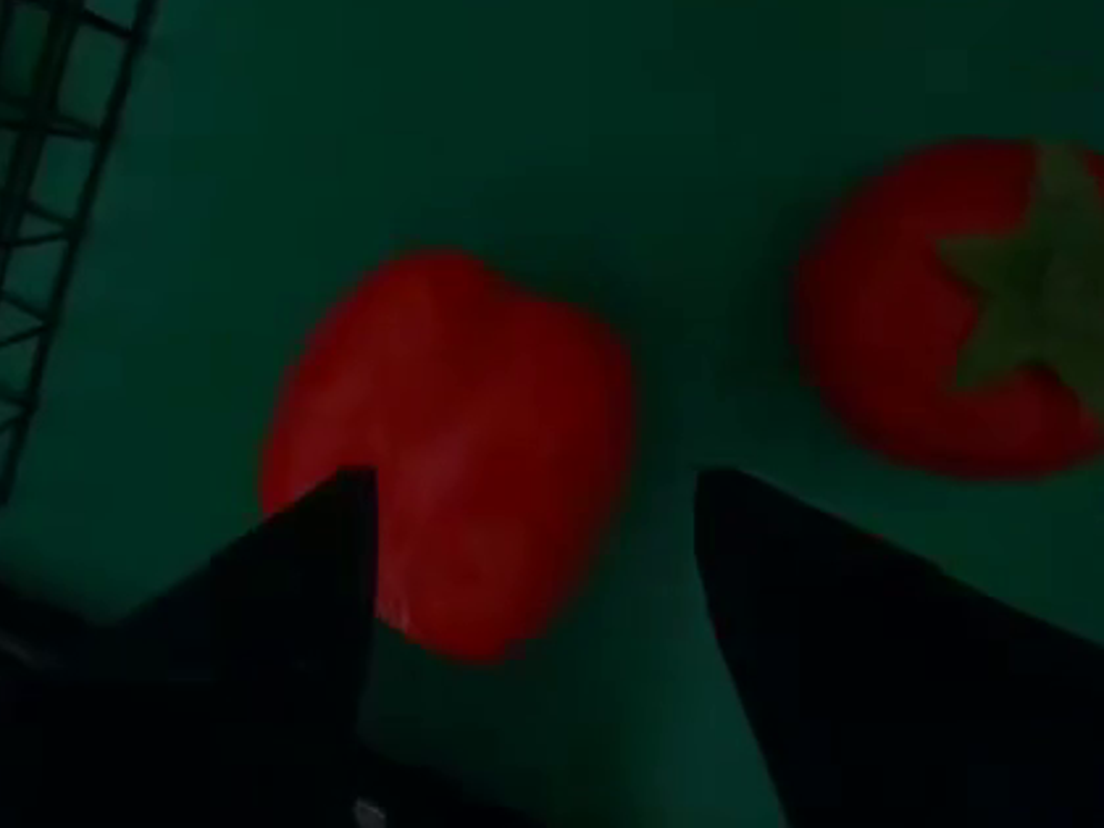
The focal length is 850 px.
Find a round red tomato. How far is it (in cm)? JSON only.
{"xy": [1089, 369], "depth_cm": 13.7}
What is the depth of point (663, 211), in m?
0.21
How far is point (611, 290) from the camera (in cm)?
21.4
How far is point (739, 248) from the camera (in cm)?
20.7
